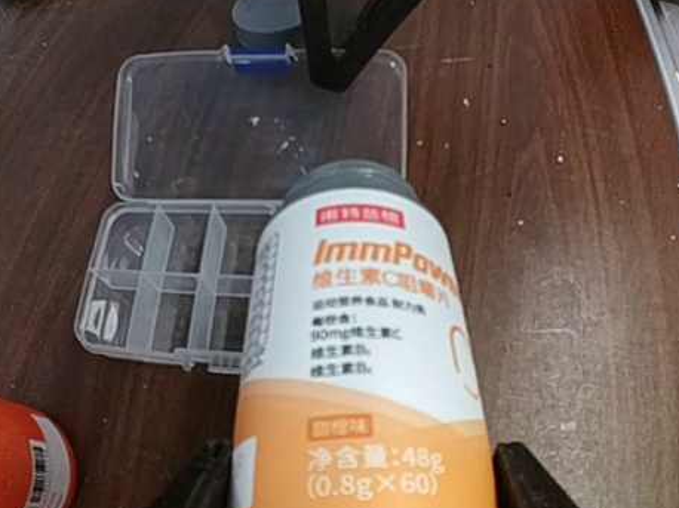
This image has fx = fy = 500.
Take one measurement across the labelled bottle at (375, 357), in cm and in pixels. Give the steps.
Physical span ≈ 4.5 cm
Edges: (245, 357), (472, 357)
Span in the image = 472 − 245 = 227 px
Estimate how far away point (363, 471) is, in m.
0.068
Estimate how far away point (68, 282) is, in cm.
19.9
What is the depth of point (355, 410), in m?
0.075
